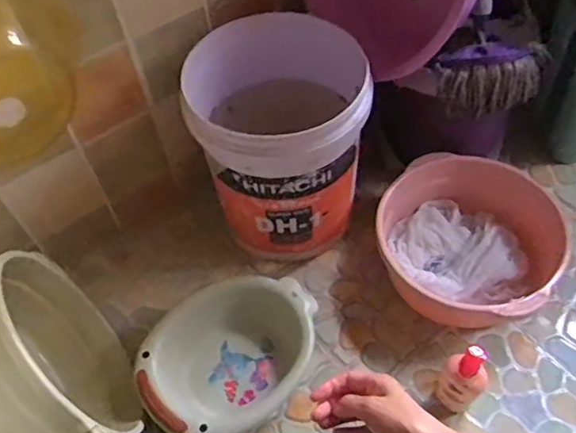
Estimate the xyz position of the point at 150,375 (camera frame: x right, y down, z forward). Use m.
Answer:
(-0.217, 0.252, 0.908)

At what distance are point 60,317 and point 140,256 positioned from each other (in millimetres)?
203

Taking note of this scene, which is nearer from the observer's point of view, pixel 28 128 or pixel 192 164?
pixel 28 128

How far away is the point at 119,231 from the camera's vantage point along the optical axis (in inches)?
44.32

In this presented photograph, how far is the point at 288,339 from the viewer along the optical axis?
998 mm

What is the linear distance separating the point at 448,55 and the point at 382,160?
297 millimetres

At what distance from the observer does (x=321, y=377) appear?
99.7 cm

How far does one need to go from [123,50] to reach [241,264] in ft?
1.516

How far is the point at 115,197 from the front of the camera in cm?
111.0

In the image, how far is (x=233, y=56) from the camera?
1.120 m

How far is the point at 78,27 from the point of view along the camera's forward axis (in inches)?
33.83

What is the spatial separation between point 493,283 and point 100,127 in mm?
768

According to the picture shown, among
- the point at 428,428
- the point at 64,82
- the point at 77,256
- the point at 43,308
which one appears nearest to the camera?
the point at 428,428

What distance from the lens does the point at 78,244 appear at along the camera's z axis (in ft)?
3.566

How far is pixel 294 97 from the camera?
3.427 ft

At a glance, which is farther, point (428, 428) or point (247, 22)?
point (247, 22)

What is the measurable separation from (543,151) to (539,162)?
2.6 cm

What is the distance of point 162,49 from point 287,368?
1.935 ft

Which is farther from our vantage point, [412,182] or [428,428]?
[412,182]

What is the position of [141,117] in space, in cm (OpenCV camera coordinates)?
(-26.6, -17.9, 106.4)

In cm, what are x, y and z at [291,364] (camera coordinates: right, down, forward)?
(0.7, 26.0, 100.4)

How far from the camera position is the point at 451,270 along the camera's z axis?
1063 mm

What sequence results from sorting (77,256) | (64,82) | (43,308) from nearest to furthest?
(64,82), (43,308), (77,256)
